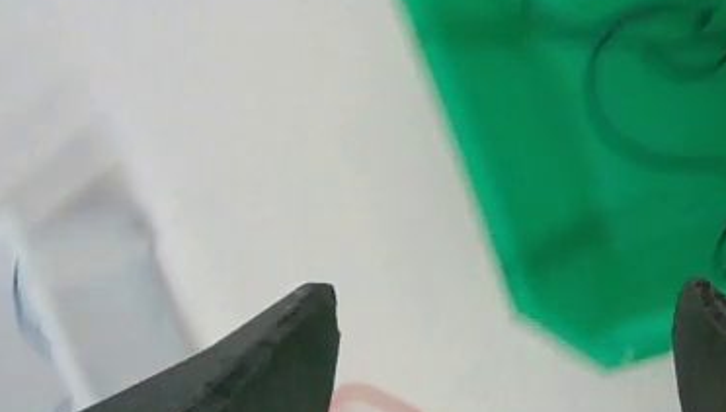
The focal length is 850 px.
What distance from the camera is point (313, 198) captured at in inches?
17.65

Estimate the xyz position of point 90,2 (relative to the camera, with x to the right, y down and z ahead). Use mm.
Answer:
(-155, -119, 523)

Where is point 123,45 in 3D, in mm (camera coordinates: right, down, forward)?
(-134, -92, 513)

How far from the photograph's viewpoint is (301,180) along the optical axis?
0.451 m

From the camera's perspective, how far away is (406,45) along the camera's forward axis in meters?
0.399

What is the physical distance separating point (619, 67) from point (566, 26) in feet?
0.093

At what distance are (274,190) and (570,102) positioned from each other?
18.0 cm

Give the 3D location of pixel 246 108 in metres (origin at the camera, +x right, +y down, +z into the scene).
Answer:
(-0.059, -0.052, 0.465)

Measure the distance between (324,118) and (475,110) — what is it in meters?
0.148

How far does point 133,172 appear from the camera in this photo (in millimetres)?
525

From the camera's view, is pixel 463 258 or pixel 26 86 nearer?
pixel 463 258

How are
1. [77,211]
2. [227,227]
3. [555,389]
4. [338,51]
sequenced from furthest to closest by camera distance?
1. [77,211]
2. [227,227]
3. [338,51]
4. [555,389]

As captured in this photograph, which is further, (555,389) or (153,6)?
(153,6)

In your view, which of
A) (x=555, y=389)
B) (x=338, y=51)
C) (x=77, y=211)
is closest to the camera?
(x=555, y=389)

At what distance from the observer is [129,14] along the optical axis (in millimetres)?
506

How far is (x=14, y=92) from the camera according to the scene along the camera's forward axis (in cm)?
57.9

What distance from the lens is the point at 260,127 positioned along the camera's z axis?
18.17 inches

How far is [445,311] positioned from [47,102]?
30.0cm

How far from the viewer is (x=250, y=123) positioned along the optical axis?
466 mm

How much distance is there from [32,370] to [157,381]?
1.583 feet

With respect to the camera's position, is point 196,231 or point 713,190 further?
point 196,231

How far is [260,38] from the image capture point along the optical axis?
0.451 m

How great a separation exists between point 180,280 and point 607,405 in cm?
26.4
